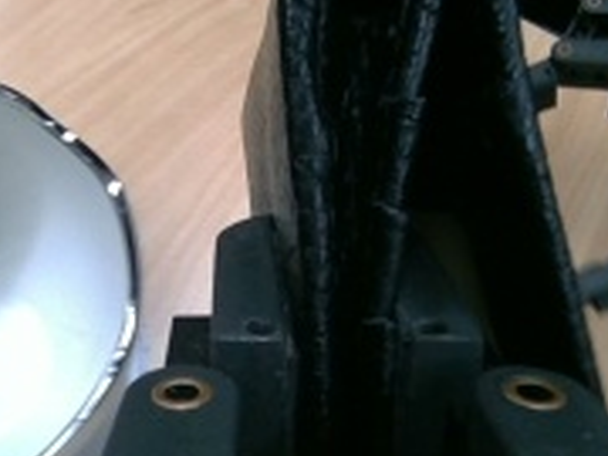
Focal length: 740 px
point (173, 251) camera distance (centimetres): 32
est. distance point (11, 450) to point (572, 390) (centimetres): 22
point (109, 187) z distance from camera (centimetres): 23
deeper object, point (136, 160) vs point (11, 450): point (136, 160)
